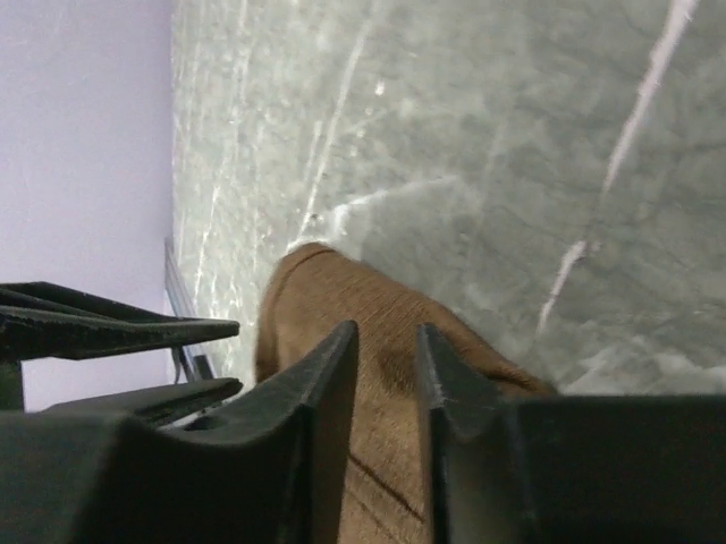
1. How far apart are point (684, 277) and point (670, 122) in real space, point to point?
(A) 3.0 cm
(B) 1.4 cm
(A)
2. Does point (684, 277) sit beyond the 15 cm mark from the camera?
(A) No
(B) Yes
(A)
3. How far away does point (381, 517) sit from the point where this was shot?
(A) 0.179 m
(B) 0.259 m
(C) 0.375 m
(A)
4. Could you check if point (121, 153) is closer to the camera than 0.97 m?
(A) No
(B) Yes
(B)
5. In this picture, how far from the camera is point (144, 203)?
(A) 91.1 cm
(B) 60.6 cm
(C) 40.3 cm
(B)
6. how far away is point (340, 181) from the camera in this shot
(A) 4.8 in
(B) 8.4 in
(B)
